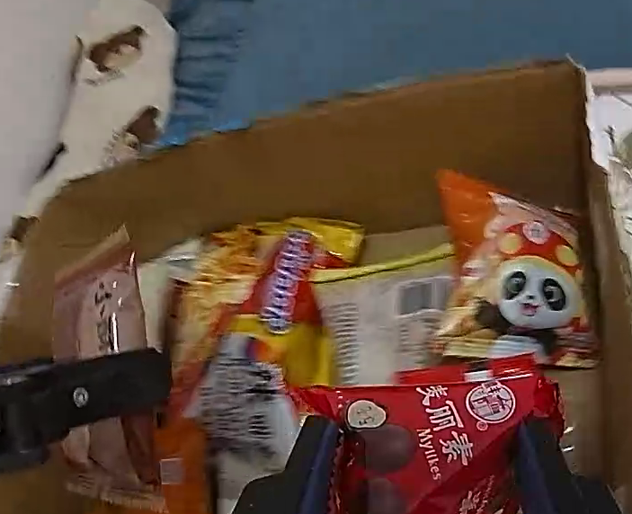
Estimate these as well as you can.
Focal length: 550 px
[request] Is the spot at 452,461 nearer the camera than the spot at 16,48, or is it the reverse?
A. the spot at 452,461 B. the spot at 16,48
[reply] A
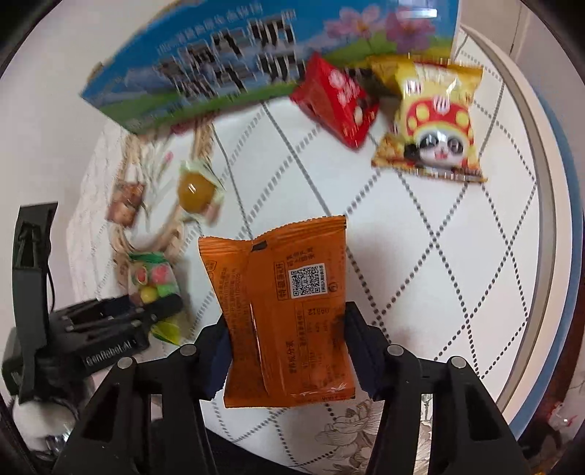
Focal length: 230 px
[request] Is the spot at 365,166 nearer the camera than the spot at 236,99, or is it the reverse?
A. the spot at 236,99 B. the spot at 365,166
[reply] B
